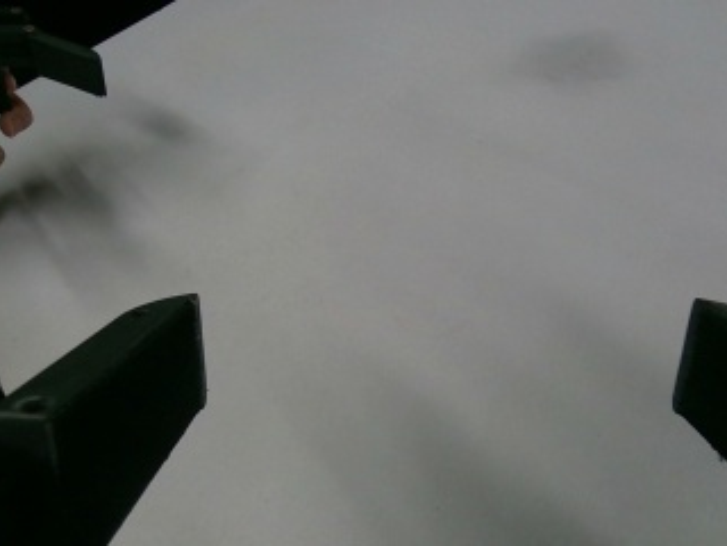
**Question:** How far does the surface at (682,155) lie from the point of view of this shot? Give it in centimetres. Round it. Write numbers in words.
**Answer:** Twenty-three centimetres

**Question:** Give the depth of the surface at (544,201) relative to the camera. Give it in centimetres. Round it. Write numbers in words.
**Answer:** Twenty-three centimetres

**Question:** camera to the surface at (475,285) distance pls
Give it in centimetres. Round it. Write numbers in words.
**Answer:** Twenty-two centimetres

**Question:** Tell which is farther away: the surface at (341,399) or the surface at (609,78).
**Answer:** The surface at (609,78)

